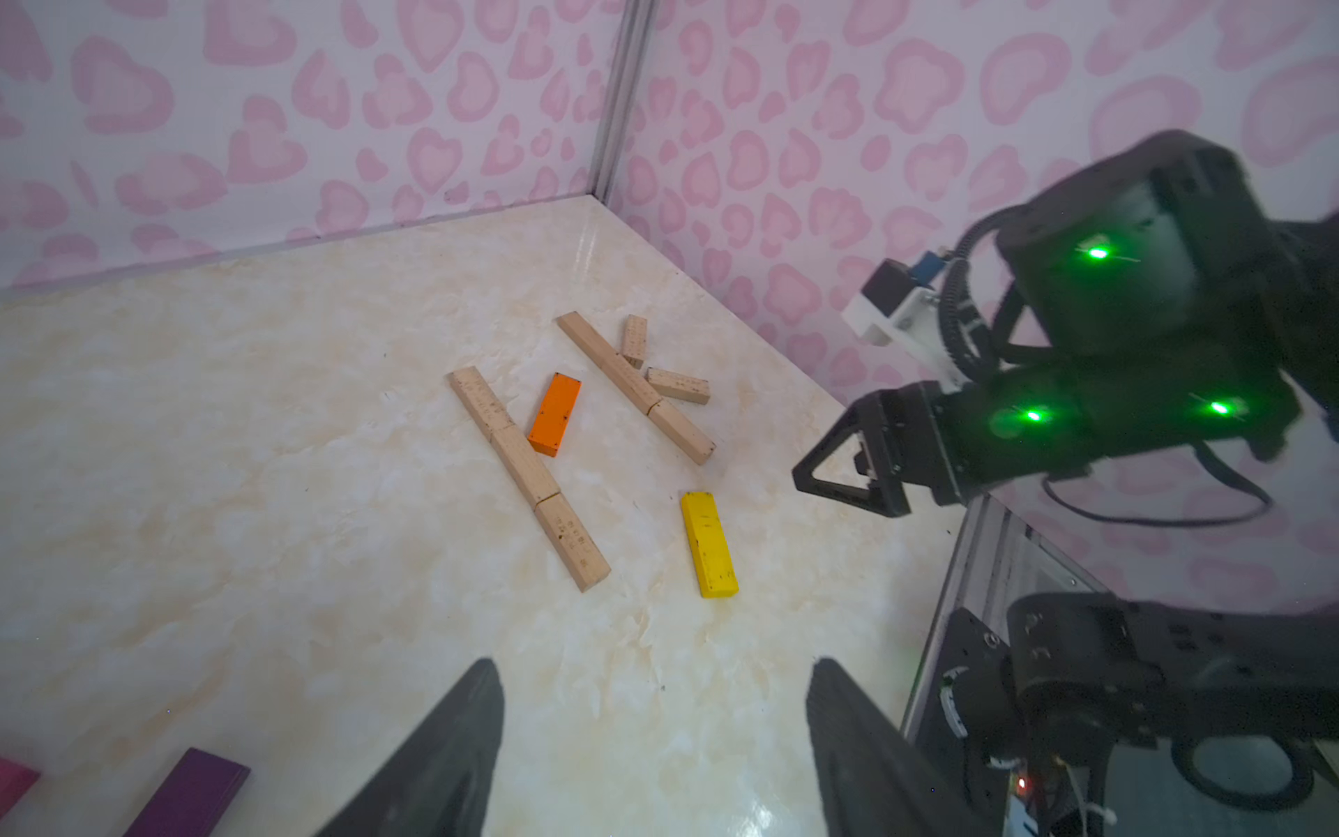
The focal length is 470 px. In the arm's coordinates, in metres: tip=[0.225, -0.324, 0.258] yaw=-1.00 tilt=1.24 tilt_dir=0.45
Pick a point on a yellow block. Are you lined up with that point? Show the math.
Yellow block: at (713, 565)
Where the gripper would land if lowered straight down: (503, 811)
Offset right in the picture ~ 0.143 m
Offset up in the picture ~ 0.159 m
Picture right, in the arm's axes = (cos(yaw), sin(yaw)) = (cos(-1.00), sin(-1.00)) = (0.540, -0.841)
Picture up, in the arm's axes = (-sin(yaw), cos(yaw)) = (0.841, 0.540)
Move = offset right * picture right + offset up * picture up = 0.143 * (0.540, -0.841) + 0.159 * (0.841, 0.540) = (0.211, -0.034) m
Target = tip + move = (0.225, -0.324) + (0.211, -0.034) = (0.436, -0.358) m
Distance to move = sqrt(0.211**2 + (-0.034)**2) = 0.214 m
Lined up (within 0.02 m)? 0.214 >= 0.02, so no
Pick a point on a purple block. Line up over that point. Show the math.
Purple block: at (192, 797)
Where the gripper would land if lowered straight down: (503, 811)
Offset right in the picture ~ -0.150 m
Offset up in the picture ~ 0.000 m
Picture right, in the arm's axes = (cos(yaw), sin(yaw)) = (cos(-1.00), sin(-1.00)) = (0.540, -0.841)
Picture up, in the arm's axes = (-sin(yaw), cos(yaw)) = (0.841, 0.540)
Move = offset right * picture right + offset up * picture up = -0.150 * (0.540, -0.841) + 0.000 * (0.841, 0.540) = (-0.081, 0.126) m
Target = tip + move = (0.225, -0.324) + (-0.081, 0.126) = (0.144, -0.198) m
Distance to move = sqrt((-0.081)**2 + 0.126**2) = 0.150 m
Lined up before the move (within 0.02 m)? 0.150 >= 0.02, so no
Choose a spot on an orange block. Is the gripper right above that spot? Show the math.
Orange block: at (555, 411)
Where the gripper would land if lowered straight down: (503, 811)
Offset right in the picture ~ -0.013 m (as if seen from straight overhead; perspective puts the point's pixel right of the landing spot)
Offset up in the picture ~ 0.283 m
Picture right, in the arm's axes = (cos(yaw), sin(yaw)) = (cos(-1.00), sin(-1.00)) = (0.540, -0.841)
Picture up, in the arm's axes = (-sin(yaw), cos(yaw)) = (0.841, 0.540)
Move = offset right * picture right + offset up * picture up = -0.013 * (0.540, -0.841) + 0.283 * (0.841, 0.540) = (0.231, 0.164) m
Target = tip + move = (0.225, -0.324) + (0.231, 0.164) = (0.456, -0.160) m
Distance to move = sqrt(0.231**2 + 0.164**2) = 0.283 m
Lined up (within 0.02 m)? 0.283 >= 0.02, so no
